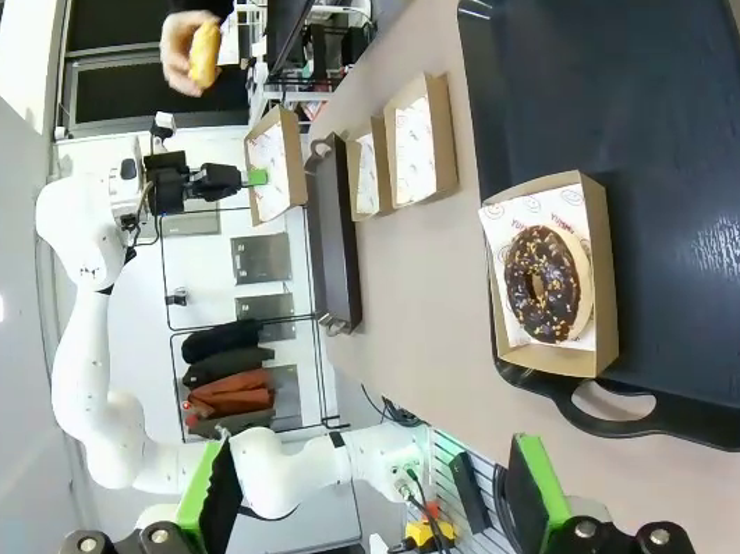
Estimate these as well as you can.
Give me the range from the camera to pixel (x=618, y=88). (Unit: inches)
12.5 in
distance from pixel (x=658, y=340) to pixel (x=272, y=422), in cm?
438.0 cm
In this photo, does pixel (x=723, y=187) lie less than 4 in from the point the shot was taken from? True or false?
false
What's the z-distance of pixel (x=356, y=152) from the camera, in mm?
882 mm
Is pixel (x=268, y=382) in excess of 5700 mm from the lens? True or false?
false
